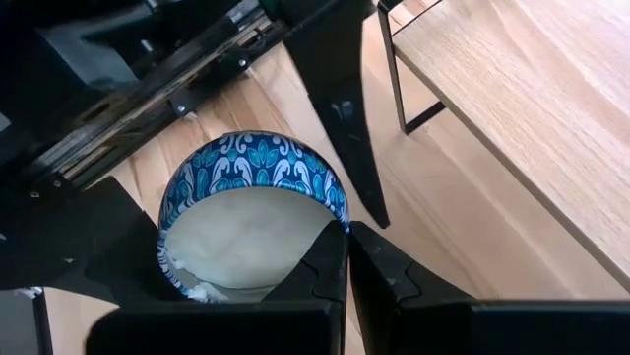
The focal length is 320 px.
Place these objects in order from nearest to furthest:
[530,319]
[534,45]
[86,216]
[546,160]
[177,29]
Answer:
[530,319], [177,29], [86,216], [546,160], [534,45]

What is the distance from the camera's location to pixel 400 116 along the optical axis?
333mm

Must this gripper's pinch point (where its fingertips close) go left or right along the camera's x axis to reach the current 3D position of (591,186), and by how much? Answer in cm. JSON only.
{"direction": "right", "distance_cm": 13.0}

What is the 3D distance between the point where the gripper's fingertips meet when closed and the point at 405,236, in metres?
0.234

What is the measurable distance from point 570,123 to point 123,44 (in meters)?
0.213

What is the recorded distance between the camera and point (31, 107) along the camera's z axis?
0.074m

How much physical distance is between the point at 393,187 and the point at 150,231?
0.261m

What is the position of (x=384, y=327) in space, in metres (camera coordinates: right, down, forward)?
(0.013, 0.031, 0.066)

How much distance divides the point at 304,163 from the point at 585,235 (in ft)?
0.509

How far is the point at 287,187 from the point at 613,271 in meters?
0.172

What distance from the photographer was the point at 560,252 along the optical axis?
0.282m

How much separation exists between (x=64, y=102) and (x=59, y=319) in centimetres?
50.0

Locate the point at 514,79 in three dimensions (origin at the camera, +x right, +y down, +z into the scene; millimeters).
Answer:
(119, -61, 195)

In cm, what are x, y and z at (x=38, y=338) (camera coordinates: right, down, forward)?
(-37.8, 21.4, 42.4)

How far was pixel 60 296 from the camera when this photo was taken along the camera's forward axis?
1.430 feet

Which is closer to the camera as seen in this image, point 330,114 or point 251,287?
point 330,114

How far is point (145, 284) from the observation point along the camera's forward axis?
11.4 cm

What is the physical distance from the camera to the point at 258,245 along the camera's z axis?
11.3cm

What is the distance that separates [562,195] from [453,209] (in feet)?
0.507

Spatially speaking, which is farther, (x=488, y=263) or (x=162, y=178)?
(x=162, y=178)

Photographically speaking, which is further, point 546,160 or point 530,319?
point 546,160

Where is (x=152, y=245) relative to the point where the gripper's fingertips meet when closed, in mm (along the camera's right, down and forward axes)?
(-78, 8, 18)

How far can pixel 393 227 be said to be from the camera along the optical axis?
333 millimetres

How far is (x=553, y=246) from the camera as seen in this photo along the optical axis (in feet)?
0.936

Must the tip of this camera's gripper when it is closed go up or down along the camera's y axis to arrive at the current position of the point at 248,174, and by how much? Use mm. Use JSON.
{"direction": "up", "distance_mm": 20}

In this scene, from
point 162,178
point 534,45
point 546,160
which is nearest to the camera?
point 546,160

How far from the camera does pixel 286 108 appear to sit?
1.378 feet
